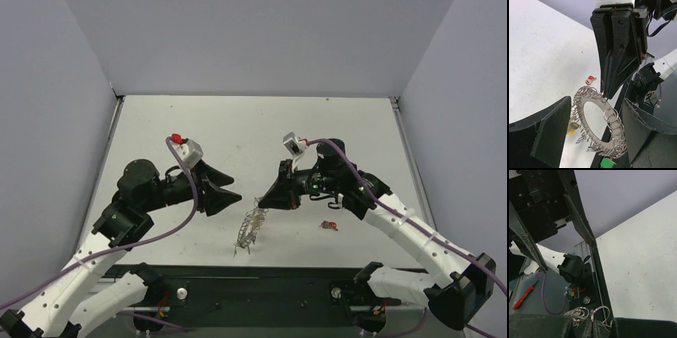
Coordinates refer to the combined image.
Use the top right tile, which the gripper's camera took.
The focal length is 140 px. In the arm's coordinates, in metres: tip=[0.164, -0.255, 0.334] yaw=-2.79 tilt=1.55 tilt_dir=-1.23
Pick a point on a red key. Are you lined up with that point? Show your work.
Red key: at (591, 79)
Where the gripper would land if lowered straight down: (562, 156)
Error right in the image ≈ 0.063 m
Error up in the image ≈ 0.289 m
Image right, in the arm's axes = (cos(yaw), sin(yaw)) = (cos(-2.79), sin(-2.79)) = (-0.939, -0.344)
Image up, in the arm's axes = (-sin(yaw), cos(yaw)) = (0.344, -0.939)
Move = error right × image right + error up × image up = 0.063 × (-0.939, -0.344) + 0.289 × (0.344, -0.939) = (0.040, -0.293) m
Target = tip + move = (0.164, -0.255) + (0.040, -0.293) = (0.204, -0.548) m
Distance to move = √(0.040² + (-0.293)²) = 0.296 m
Lined up (within 0.02 m)? 0.296 ≥ 0.02, so no
